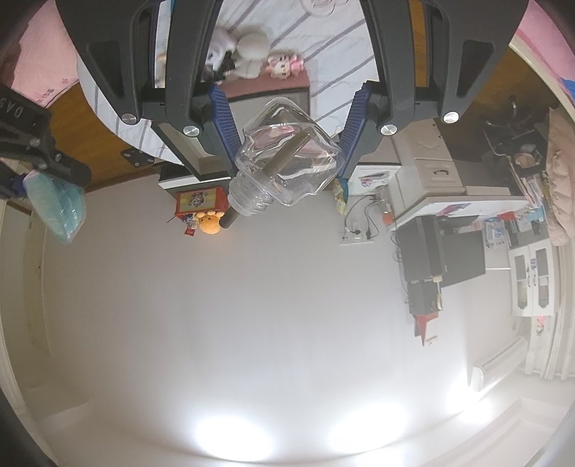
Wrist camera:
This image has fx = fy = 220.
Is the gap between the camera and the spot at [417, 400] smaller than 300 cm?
Yep
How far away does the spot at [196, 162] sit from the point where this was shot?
49 cm
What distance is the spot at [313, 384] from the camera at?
120 cm
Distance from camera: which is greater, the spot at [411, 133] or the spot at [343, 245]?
The spot at [343, 245]
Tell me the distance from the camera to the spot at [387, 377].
120 cm
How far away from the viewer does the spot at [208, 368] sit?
123 cm
